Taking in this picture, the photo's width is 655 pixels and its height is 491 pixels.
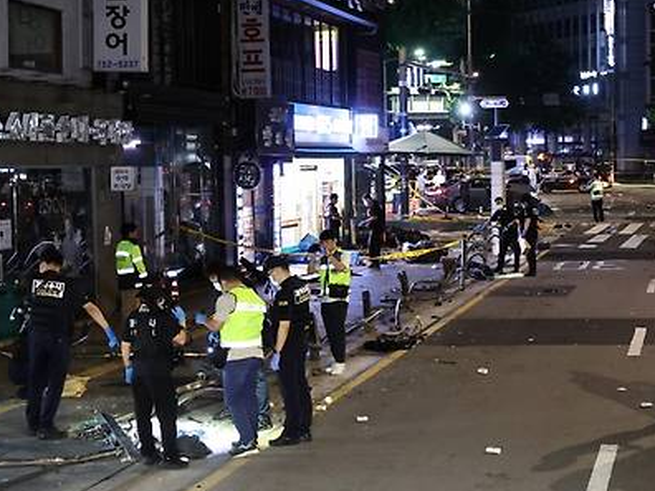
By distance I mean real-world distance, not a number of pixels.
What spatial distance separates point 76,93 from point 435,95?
38688mm

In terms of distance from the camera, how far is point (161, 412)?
9571 millimetres

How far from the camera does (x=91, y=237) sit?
18673 mm

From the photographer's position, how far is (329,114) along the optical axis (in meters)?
31.1

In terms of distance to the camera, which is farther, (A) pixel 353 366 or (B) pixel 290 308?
(A) pixel 353 366

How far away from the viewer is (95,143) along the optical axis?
17977 mm

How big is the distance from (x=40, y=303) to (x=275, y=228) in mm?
17562

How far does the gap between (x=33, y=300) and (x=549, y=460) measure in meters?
4.89

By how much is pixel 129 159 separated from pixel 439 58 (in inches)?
1309

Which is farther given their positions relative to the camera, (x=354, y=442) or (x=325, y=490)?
(x=354, y=442)

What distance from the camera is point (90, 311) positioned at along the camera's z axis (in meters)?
10.8

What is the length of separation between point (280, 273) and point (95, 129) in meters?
8.34

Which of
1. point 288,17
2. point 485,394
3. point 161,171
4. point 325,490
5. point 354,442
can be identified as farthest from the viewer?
point 288,17

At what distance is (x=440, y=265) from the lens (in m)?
26.7

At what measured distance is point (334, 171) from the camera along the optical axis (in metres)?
33.7

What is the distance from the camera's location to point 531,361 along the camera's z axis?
1464cm

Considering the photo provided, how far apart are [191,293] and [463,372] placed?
869 centimetres

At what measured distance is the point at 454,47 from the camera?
64283 mm

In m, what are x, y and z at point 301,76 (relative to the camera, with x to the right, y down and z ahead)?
(-0.67, -4.39, 29.69)

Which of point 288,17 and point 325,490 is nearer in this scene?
point 325,490

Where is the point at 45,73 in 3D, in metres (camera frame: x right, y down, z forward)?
(-4.30, -2.62, 17.43)

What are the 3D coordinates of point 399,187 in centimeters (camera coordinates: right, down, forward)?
(295, -237, 4683)

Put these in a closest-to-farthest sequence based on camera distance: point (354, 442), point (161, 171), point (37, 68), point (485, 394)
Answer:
point (354, 442) → point (485, 394) → point (37, 68) → point (161, 171)
